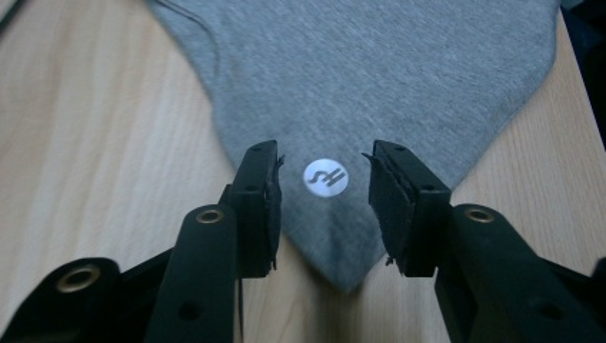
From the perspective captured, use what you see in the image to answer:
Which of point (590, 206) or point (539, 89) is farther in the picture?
point (539, 89)

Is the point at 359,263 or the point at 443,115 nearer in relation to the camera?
the point at 359,263

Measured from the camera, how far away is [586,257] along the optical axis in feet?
0.38

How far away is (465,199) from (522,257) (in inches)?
2.85

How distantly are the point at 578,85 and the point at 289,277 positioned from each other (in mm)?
166

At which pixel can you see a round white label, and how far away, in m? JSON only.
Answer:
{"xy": [326, 176], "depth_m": 0.127}

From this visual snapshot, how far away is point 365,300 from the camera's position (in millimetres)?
109

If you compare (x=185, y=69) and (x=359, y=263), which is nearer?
(x=359, y=263)

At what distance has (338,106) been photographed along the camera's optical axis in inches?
5.58

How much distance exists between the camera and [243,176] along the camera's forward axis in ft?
0.27

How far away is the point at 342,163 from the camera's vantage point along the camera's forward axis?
0.424 feet

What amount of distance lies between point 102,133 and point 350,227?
115 millimetres

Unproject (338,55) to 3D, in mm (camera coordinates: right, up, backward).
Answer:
(17, 58, -154)

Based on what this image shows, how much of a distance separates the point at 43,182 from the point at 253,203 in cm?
10.9

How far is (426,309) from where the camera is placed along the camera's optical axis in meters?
0.11

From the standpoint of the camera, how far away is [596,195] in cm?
12.7

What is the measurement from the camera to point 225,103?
141 millimetres

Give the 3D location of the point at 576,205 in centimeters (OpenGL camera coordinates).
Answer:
(11.1, -1.3, -12.5)
